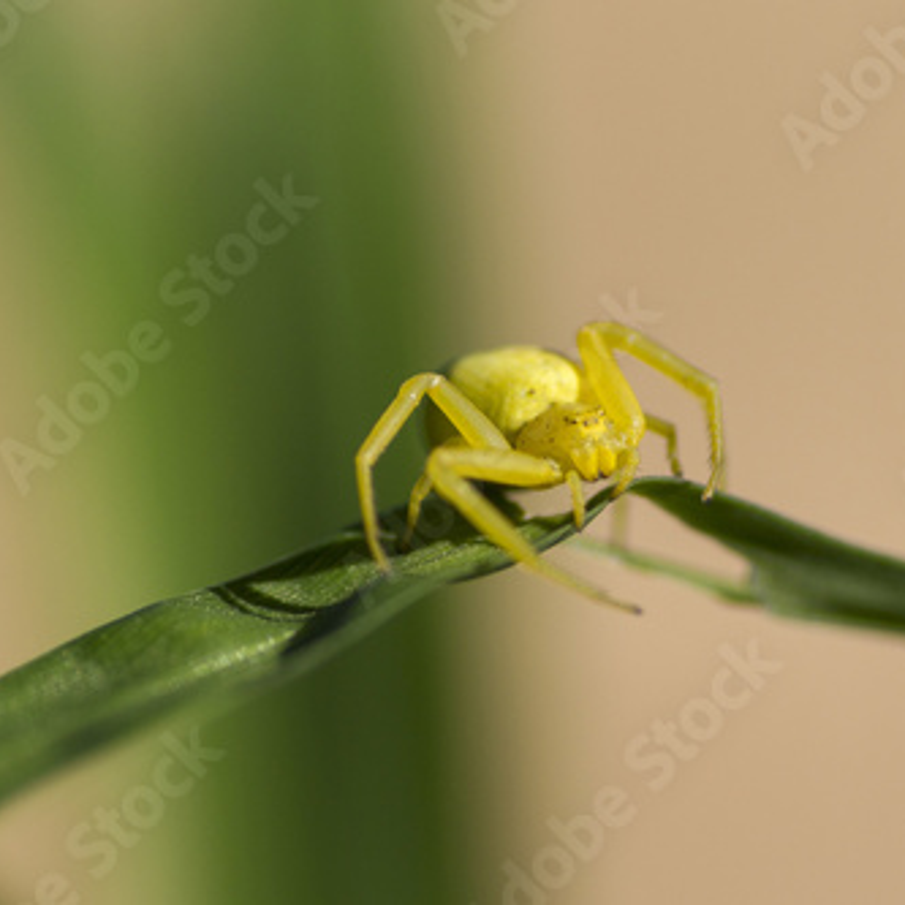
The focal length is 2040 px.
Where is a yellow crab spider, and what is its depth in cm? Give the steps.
Location: (534, 433)
Endpoints: (357, 476), (716, 387)
Size in the image = sqrt((716 - 357)^2 + (476 - 387)^2) = 370 px
Physical size: about 1.4 cm
Distance from the camera = focal length * physical size / size in the image = 2040 * 1.4 / 370 = 7.7 cm
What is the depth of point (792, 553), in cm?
5.8
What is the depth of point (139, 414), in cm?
7.2
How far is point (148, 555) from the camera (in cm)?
7.2
